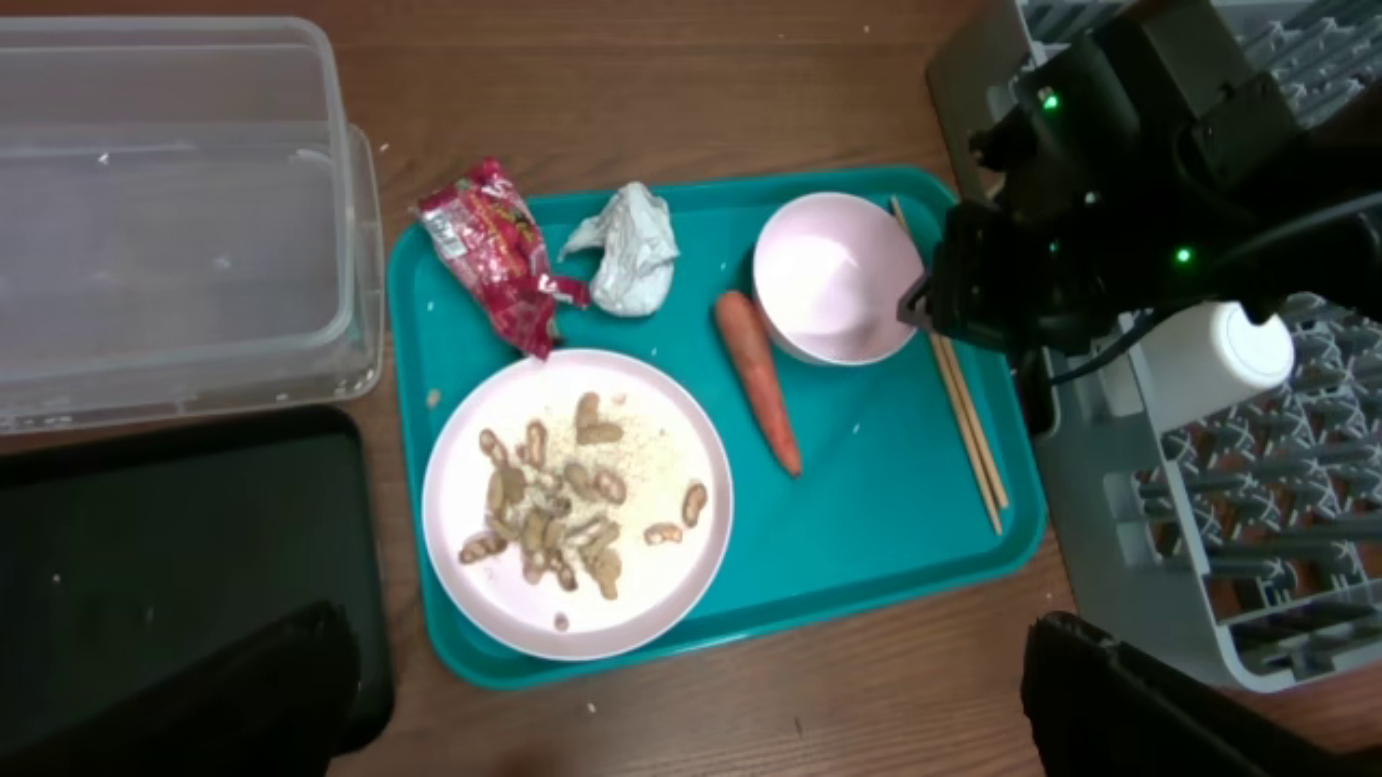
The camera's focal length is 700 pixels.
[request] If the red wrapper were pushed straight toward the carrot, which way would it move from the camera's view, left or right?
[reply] right
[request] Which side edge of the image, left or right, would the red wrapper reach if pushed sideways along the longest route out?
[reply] right
